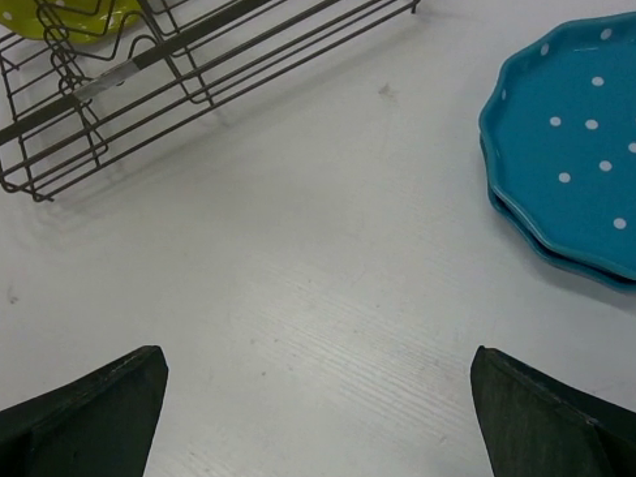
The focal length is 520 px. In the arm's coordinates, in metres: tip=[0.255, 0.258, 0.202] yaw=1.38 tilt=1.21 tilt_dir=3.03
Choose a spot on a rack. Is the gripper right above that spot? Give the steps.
Rack: at (163, 54)
Spot straight below the gripper: (381, 420)
Offset right in the image: about -0.119 m
Offset up in the image: about 0.219 m
Image right, in the arm's axes = (cos(yaw), sin(yaw)) = (cos(1.38), sin(1.38)) = (0.190, 0.982)
Image up, in the arm's axes = (-sin(yaw), cos(yaw)) = (-0.982, 0.190)
Move = offset right * image right + offset up * image up = -0.119 * (0.190, 0.982) + 0.219 * (-0.982, 0.190) = (-0.238, -0.075) m
New position = tip + move = (0.255, 0.258) + (-0.238, -0.075) = (0.017, 0.183) m
Length of the move = sqrt((-0.238)^2 + (-0.075)^2) = 0.250 m
Lined up (within 0.02 m)? 0.250 >= 0.02, so no
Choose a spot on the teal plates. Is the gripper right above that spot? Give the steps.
Teal plates: at (619, 146)
Spot straight below the gripper: (381, 420)
Offset right in the image: about 0.166 m
Offset up in the image: about 0.169 m
Image right, in the arm's axes = (cos(yaw), sin(yaw)) = (cos(1.38), sin(1.38)) = (0.190, 0.982)
Image up, in the arm's axes = (-sin(yaw), cos(yaw)) = (-0.982, 0.190)
Move = offset right * image right + offset up * image up = 0.166 * (0.190, 0.982) + 0.169 * (-0.982, 0.190) = (-0.134, 0.195) m
New position = tip + move = (0.255, 0.258) + (-0.134, 0.195) = (0.121, 0.453) m
Length of the move = sqrt((-0.134)^2 + 0.195^2) = 0.237 m
Lined up (within 0.02 m)? 0.237 >= 0.02, so no
